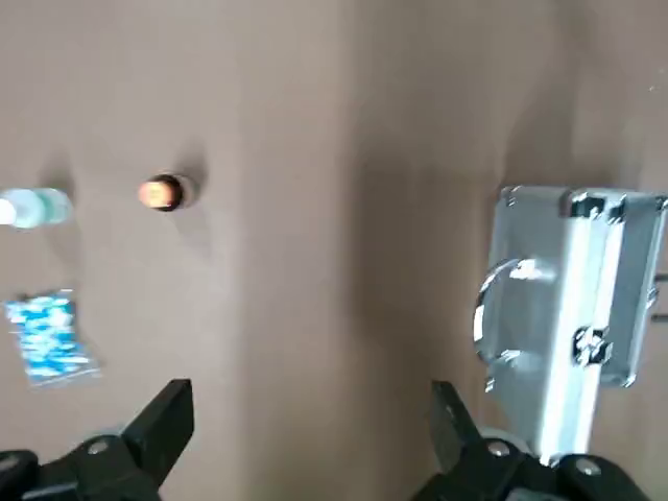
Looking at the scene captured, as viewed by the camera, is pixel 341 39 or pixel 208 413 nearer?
pixel 341 39

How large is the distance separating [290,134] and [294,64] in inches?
3.50

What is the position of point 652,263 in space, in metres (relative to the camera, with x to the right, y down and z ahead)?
(0.350, 0.008, 0.443)

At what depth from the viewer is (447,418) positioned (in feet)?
0.379

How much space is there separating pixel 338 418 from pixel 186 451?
9.35 inches

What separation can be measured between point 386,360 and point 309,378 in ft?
0.391

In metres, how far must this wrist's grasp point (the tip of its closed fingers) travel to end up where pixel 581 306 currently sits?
0.383

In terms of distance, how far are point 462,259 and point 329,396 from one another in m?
0.286

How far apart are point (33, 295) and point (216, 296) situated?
0.816ft

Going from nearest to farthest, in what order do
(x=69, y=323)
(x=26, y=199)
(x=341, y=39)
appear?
(x=26, y=199) < (x=341, y=39) < (x=69, y=323)

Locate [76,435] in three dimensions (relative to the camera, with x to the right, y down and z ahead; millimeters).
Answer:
(-384, 266, 595)

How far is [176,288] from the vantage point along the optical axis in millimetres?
567

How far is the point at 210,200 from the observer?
549mm

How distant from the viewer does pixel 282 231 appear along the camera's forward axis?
1.850ft

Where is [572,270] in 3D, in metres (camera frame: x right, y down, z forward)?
(0.248, 0.015, 0.422)

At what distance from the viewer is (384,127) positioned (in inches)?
21.62

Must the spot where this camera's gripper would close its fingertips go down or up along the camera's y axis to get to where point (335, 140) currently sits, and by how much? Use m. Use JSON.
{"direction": "up", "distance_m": 0.207}

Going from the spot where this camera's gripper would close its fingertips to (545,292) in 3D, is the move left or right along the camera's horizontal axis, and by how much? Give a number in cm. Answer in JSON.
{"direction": "right", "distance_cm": 24.2}

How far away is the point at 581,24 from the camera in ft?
1.787

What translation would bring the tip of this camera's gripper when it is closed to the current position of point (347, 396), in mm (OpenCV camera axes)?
(25, 163, 461)

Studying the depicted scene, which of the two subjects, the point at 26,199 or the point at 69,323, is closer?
the point at 26,199

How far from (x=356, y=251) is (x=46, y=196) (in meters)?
0.402

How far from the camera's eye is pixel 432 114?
21.69 inches

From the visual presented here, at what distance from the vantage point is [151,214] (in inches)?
21.52

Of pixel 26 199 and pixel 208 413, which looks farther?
pixel 208 413

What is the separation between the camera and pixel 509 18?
536mm

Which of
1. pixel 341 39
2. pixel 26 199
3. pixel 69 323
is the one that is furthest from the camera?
pixel 69 323
